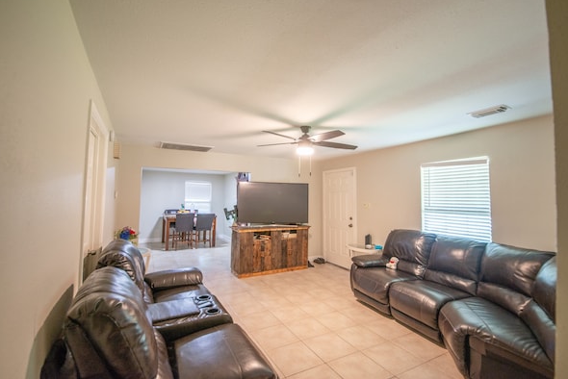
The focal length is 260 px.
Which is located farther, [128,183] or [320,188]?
[320,188]

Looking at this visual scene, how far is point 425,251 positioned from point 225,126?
307 centimetres

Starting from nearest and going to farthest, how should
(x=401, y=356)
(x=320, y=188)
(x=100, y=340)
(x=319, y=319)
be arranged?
1. (x=100, y=340)
2. (x=401, y=356)
3. (x=319, y=319)
4. (x=320, y=188)

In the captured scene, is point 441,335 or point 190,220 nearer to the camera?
point 441,335

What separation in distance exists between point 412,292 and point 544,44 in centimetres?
235

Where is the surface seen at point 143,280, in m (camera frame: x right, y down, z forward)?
(-1.40, 0.90, 2.60)

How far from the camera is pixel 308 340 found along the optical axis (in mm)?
2659

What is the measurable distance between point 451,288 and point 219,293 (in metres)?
3.06

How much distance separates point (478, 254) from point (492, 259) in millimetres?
182

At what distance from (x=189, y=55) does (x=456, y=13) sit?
60.1 inches

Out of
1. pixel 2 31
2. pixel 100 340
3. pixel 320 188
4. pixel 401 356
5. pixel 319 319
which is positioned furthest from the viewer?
pixel 320 188

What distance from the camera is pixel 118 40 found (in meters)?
1.51

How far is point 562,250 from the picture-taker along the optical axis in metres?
0.59

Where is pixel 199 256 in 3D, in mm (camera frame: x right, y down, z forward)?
(-2048, 1617, 6307)

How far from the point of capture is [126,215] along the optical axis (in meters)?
4.41

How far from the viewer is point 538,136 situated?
2.81 m

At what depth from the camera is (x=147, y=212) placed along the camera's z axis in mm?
8115

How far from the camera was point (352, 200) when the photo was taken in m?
5.34

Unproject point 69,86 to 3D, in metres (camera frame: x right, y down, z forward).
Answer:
(-1.12, -0.54, 1.34)

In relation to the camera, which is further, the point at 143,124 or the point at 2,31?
the point at 143,124

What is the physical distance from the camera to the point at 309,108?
2585 mm

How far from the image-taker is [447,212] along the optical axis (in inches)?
148

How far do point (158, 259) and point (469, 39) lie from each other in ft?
21.3
